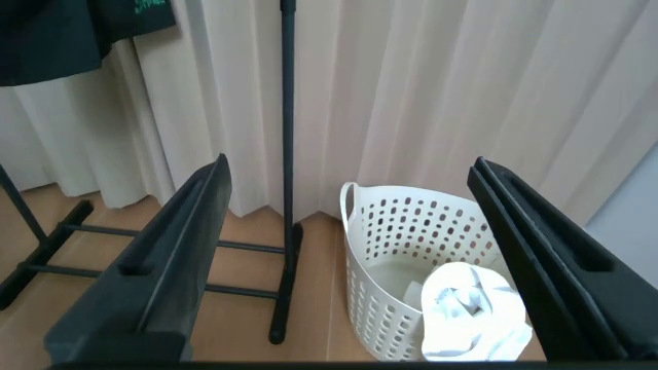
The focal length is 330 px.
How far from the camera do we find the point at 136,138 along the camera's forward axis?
1.045 meters

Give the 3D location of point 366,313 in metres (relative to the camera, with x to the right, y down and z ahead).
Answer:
(0.097, 0.295, 0.748)

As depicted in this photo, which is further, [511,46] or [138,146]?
[138,146]

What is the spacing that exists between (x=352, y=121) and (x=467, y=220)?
1.412 ft

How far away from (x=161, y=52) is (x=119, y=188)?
53.0 centimetres

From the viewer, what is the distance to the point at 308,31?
814 millimetres

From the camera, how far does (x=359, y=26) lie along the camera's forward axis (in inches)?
32.60

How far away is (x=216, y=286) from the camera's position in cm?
98.8

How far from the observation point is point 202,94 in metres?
0.984

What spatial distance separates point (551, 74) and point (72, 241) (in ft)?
5.017

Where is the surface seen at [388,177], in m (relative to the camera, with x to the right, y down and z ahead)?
(0.215, -0.023, 1.113)

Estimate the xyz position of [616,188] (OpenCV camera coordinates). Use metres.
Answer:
(0.962, 0.015, 1.063)

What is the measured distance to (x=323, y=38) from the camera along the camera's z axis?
2.789 ft

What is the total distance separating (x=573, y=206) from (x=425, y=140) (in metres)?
0.611

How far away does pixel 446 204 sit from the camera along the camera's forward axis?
3.002ft

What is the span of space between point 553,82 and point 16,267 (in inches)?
62.97

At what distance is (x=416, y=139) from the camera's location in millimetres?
997

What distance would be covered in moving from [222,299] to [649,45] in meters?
1.305

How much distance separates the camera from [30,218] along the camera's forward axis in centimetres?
95.7

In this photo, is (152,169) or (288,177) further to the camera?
(152,169)

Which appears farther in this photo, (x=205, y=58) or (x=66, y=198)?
(x=66, y=198)
